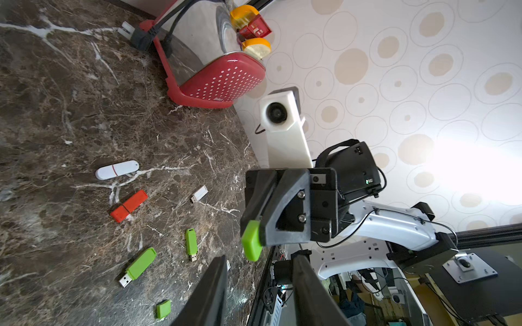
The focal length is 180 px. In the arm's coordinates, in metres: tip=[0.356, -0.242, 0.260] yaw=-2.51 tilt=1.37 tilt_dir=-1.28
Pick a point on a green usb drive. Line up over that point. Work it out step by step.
Green usb drive: at (250, 243)
Going straight down, the gripper lands at: (58, 299)
Offset right in the picture ≈ 0.007 m
Offset up in the picture ≈ 0.015 m
Picture right, in the arm's axes = (cos(yaw), sin(yaw)) = (cos(-2.51), sin(-2.51)) = (-0.807, -0.590)
Picture up, in the arm's axes = (-sin(yaw), cos(yaw)) = (0.590, -0.807)
Move = offset right · picture right + offset up · picture up = 0.007 · (-0.807, -0.590) + 0.015 · (0.590, -0.807) = (0.003, -0.016) m
Goal = tip + move = (0.356, -0.242) + (0.003, -0.016) = (0.359, -0.258) m
Distance to move = √(0.003² + (-0.016)²) = 0.016 m
Lined up before moving (within 0.02 m)? 0.016 < 0.02, so yes
